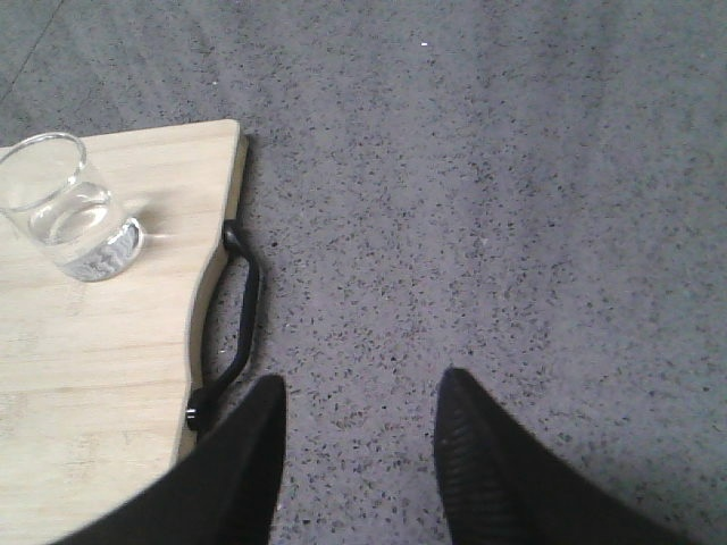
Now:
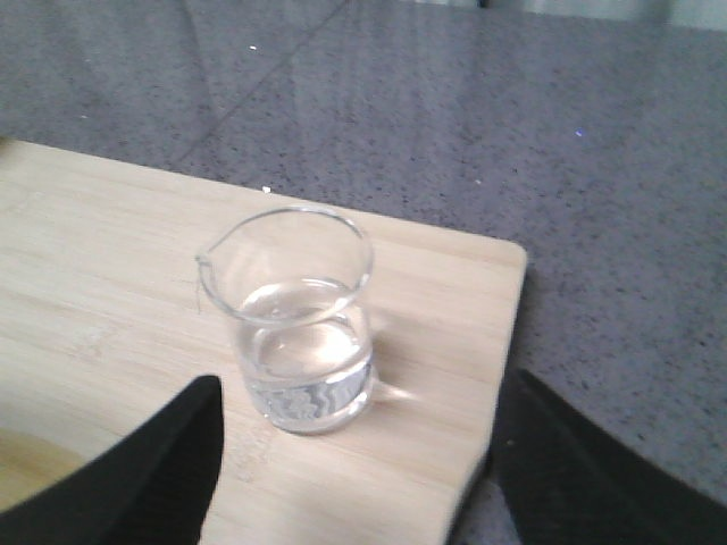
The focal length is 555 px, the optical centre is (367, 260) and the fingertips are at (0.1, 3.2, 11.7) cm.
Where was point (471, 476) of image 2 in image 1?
[209, 262]
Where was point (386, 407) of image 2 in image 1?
[154, 246]
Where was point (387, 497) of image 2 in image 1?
[160, 290]
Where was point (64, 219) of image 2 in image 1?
out of view
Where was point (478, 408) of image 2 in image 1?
[211, 226]
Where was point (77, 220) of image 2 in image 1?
out of view
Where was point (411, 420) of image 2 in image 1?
[170, 248]
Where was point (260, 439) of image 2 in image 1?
[78, 292]
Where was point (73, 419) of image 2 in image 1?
out of view
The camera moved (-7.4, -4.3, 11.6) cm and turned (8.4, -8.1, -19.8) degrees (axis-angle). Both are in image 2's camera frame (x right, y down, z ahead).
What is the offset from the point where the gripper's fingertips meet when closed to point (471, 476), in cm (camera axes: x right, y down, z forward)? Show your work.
In image 1: (209, 262)
Lens distortion: small
With the camera's turn undone = (209, 262) rotated by (-8.4, 8.1, 19.8) degrees = (284, 302)
Parallax in x = 284 - 471 = -187 px
Pixels from centre = 284 - 367 = -83 px
Depth = (focal length * move right - pixels from centre * move ahead) / parallax = (555 * (-7.4) - (-83) * 11.6) / (-187) = (-4107 - (-962.8)) / (-187) = -3144.2 / (-187) = 16.8 cm
Right of the camera = (x - centre x) * depth / focal length = (471 - 367) * 16.8 / 555 = 3.1 cm
Down from the camera = (y - centre y) * depth / focal length = (476 - 260) * 16.8 / 555 = 6.5 cm
Offset = (right, down, depth) - fingertips = (3.1, 6.5, 16.8) - (0.1, 3.2, 11.7) = (3.0, 3.3, 5.1) cm
Between the fingers? no
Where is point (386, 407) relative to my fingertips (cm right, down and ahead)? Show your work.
In image 1: (154, 246)
Lens distortion: small
With the camera's turn undone = (154, 246) rotated by (-8.4, 8.1, 19.8) degrees = (242, 270)
Parallax in x = 242 - 386 = -144 px
Pixels from centre = 242 - 367 = -125 px
Depth = (focal length * move right - pixels from centre * move ahead) / parallax = (555 * (-7.4) - (-125) * 11.6) / (-144) = (-4107 - (-1450)) / (-144) = -2657 / (-144) = 18.5 cm
Right of the camera = (x - centre x) * depth / focal length = (386 - 367) * 18.5 / 555 = 0.6 cm
Down from the camera = (y - centre y) * depth / focal length = (407 - 260) * 18.5 / 555 = 4.9 cm
Offset = (right, down, depth) - fingertips = (0.6, 4.9, 18.5) - (0.1, 3.2, 11.7) = (0.5, 1.7, 6.8) cm
Between the fingers? no
